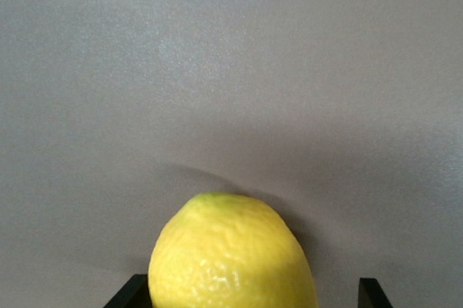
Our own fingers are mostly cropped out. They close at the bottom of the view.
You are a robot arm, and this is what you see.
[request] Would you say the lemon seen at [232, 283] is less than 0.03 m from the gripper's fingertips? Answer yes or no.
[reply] No.
